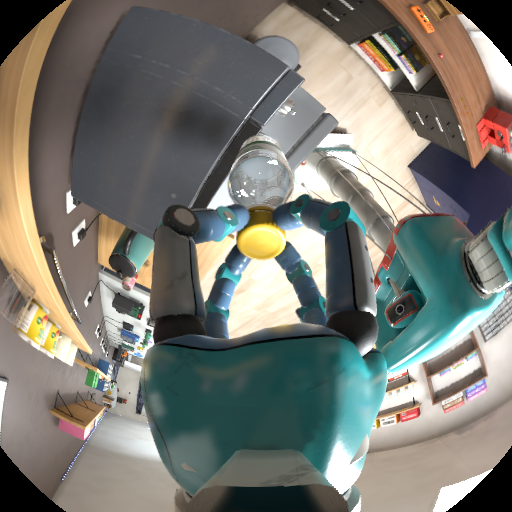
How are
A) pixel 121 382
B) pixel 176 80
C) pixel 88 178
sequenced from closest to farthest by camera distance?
pixel 176 80, pixel 88 178, pixel 121 382

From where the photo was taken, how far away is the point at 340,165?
36.77 inches

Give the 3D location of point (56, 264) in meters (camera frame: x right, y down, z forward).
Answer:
(-0.566, 0.024, 0.333)

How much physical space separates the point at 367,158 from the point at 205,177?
1517mm

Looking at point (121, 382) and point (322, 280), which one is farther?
point (121, 382)

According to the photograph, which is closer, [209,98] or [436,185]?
[209,98]

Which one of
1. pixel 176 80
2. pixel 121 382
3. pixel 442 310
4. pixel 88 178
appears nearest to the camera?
pixel 176 80

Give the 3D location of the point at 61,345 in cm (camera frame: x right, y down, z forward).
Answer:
(-66.4, 30.6, 36.0)

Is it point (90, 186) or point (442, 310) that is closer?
point (442, 310)

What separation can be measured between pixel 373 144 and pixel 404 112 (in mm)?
449

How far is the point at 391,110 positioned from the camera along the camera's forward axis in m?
0.925

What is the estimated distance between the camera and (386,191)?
144.0 centimetres

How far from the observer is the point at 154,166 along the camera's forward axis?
299 mm

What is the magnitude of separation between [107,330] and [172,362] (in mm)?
2477

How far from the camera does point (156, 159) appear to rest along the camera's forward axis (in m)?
0.290

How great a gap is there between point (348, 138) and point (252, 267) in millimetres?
1594

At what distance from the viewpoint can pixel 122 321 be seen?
1.404 metres

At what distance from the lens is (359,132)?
1.110 m

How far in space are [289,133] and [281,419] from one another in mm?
615

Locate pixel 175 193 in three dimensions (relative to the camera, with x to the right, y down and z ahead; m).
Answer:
(-0.159, -0.123, 0.342)

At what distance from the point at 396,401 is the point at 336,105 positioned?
11.029 feet

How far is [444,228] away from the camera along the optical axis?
284mm

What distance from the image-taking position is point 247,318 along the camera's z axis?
9.805 feet
